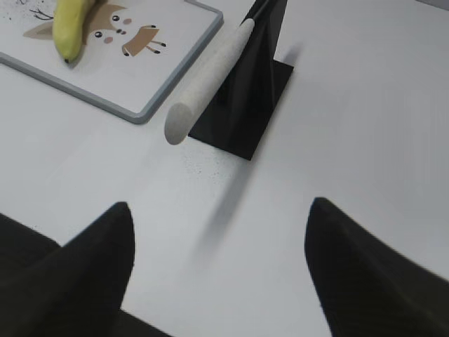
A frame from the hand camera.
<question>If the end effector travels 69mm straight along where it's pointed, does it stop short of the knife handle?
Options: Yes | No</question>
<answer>Yes</answer>
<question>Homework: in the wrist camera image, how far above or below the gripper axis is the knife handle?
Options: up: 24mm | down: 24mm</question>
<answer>up: 24mm</answer>
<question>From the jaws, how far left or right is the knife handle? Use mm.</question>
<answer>left: 8mm</answer>
